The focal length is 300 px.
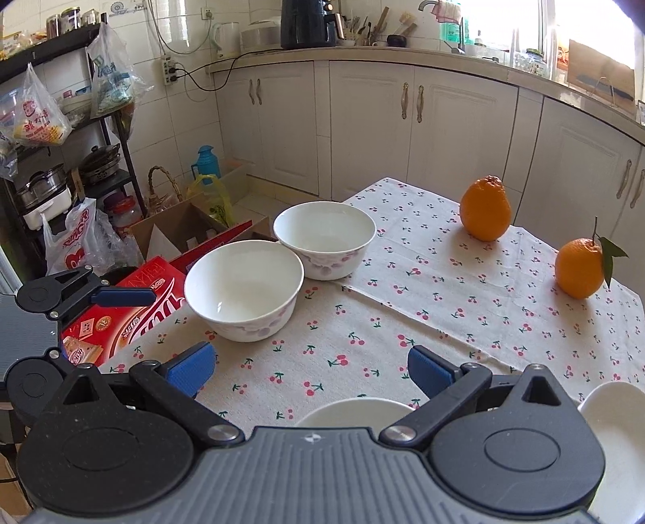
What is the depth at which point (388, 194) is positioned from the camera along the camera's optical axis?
494 millimetres

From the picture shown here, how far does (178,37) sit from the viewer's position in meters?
1.13

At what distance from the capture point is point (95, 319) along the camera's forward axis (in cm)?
48.8

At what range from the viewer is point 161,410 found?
2.58 inches

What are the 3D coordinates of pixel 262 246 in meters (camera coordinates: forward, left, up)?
(0.305, 0.051, 0.031)

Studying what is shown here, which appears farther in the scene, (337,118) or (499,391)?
(337,118)

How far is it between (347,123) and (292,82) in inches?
13.53

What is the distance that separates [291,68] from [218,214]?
0.75 metres

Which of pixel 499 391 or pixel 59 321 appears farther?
pixel 59 321

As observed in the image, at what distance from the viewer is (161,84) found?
4.034ft

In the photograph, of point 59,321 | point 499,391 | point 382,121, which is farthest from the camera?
point 382,121

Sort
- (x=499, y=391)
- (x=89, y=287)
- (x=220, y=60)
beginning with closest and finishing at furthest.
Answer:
(x=499, y=391), (x=89, y=287), (x=220, y=60)

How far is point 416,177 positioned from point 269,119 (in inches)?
32.25

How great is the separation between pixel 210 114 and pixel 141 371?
6.121 feet

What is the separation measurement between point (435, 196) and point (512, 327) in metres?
0.29

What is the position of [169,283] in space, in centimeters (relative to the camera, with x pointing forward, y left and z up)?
(54.8, 28.3, -1.4)

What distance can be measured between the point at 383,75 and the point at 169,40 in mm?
1190

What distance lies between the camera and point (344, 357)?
0.26 metres

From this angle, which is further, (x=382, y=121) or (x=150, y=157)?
(x=150, y=157)

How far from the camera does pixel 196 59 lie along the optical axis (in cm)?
128.5

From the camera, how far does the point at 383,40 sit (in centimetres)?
115.5

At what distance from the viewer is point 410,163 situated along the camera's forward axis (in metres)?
1.06

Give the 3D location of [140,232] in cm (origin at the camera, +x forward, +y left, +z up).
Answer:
(91.7, 59.9, 15.5)
